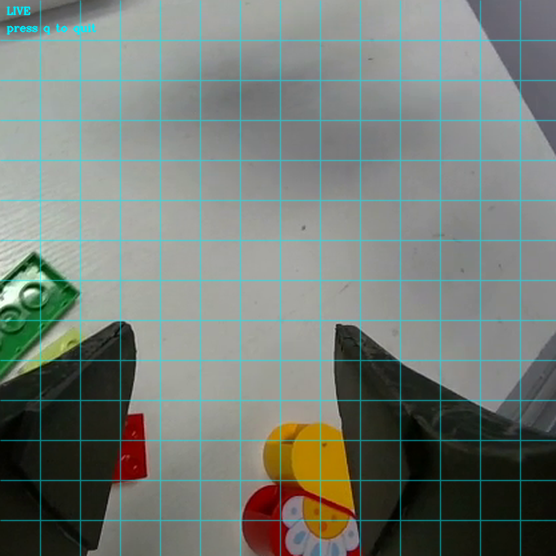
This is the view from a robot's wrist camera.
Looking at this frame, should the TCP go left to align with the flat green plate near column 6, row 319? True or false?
True
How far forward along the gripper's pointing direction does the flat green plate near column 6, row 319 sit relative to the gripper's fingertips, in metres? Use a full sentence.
The fingertips would come level with the flat green plate near column 6, row 319 after a forward move of 0.064 m.
